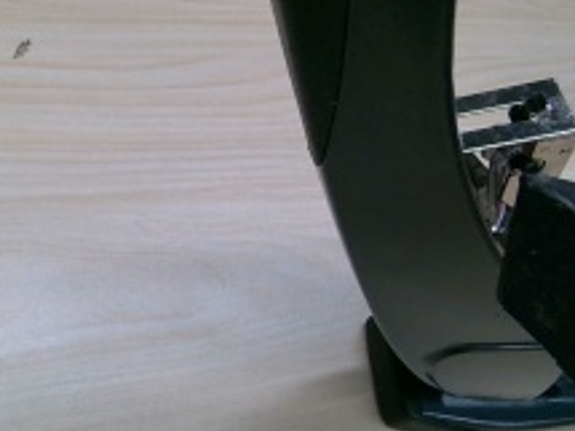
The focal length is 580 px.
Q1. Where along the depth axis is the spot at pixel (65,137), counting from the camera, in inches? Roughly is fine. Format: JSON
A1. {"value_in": 10}

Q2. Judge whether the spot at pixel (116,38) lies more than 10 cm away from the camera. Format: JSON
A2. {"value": true}

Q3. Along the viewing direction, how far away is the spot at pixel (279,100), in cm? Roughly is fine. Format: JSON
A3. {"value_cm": 31}

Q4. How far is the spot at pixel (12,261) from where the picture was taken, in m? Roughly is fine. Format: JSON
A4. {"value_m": 0.22}

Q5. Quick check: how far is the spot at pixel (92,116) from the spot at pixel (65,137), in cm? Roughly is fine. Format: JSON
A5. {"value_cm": 2}

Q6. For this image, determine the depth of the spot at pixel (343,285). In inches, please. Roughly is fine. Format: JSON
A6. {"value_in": 10}

